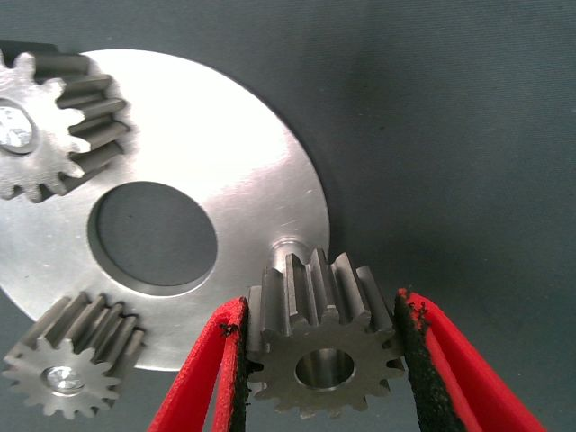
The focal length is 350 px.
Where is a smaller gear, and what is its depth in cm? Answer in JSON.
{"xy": [323, 346], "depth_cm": 8.3}
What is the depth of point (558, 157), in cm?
13.4
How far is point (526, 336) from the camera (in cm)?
17.2
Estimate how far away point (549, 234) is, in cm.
14.9
